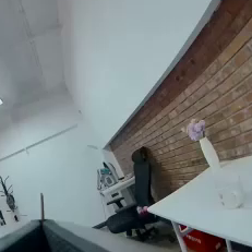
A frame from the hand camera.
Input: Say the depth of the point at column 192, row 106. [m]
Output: Somewhere near 1.299 m.
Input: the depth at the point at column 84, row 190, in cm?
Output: 313.0 cm.
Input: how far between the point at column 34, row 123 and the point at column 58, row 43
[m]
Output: 1.834 m
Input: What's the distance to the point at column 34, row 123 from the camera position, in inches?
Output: The depth is 129.2 in.
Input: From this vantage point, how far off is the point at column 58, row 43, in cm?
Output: Close to 252.4 cm.
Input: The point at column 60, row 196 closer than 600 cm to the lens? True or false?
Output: True
